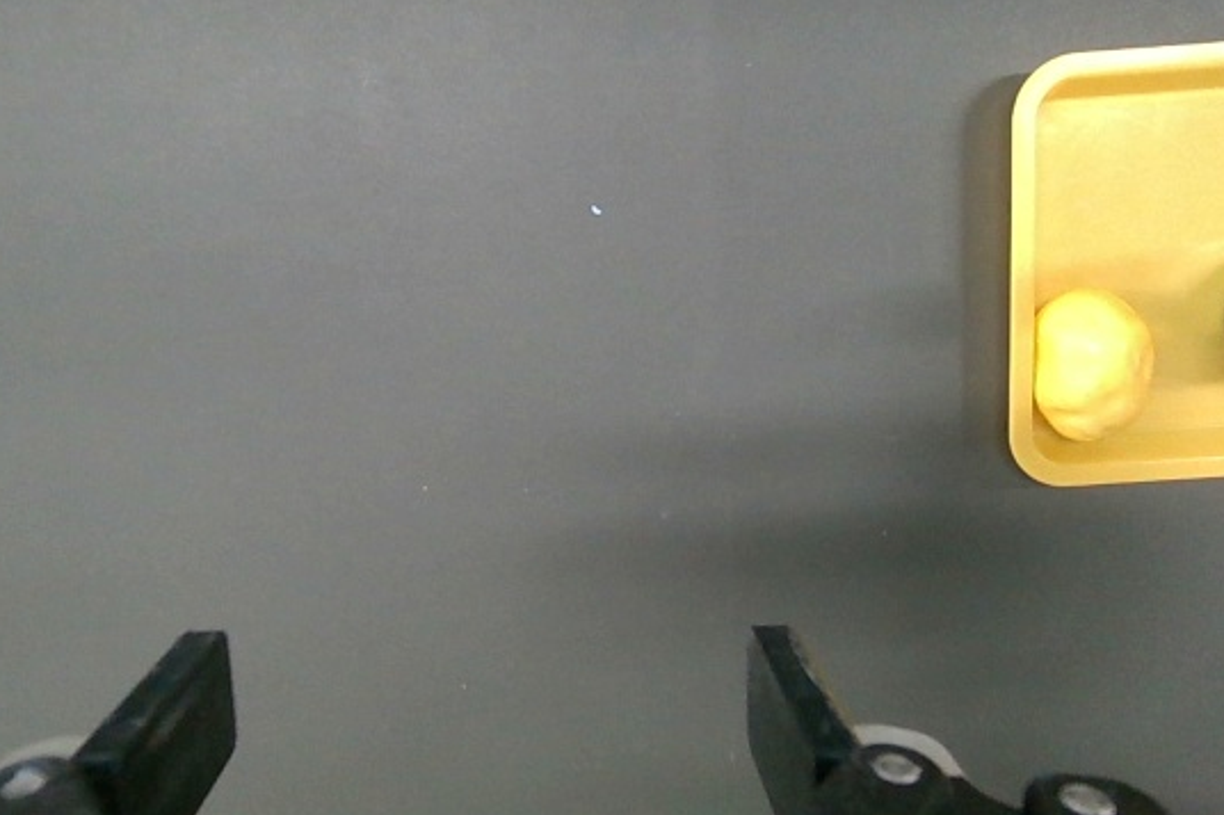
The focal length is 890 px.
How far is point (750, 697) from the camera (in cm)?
14.8
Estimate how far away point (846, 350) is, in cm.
57.4
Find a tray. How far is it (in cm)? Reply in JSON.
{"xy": [1142, 147], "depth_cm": 54.7}
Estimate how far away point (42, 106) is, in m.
0.560
